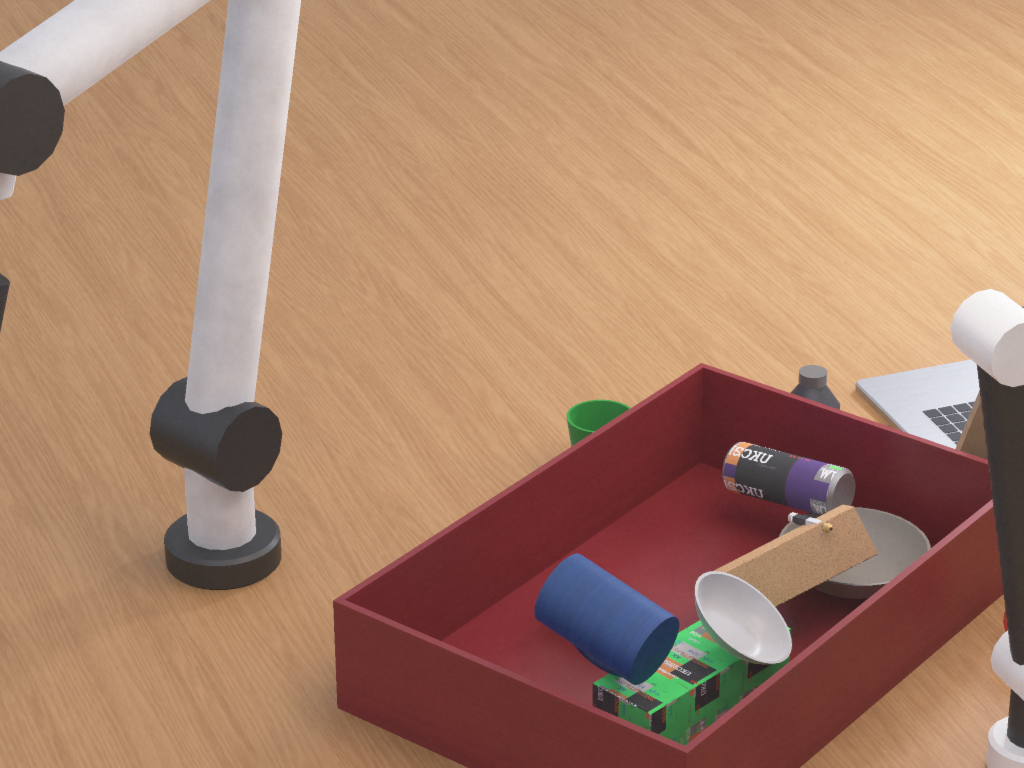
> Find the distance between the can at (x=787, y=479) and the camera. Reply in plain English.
Measured from the camera, the can at (x=787, y=479) is 294 cm away.
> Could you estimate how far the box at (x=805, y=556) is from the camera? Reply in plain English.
The box at (x=805, y=556) has a depth from the camera of 279 cm.
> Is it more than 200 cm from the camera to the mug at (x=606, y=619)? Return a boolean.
true
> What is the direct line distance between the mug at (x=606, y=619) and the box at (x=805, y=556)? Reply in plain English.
The actual distance between the mug at (x=606, y=619) and the box at (x=805, y=556) is close to 30 cm.
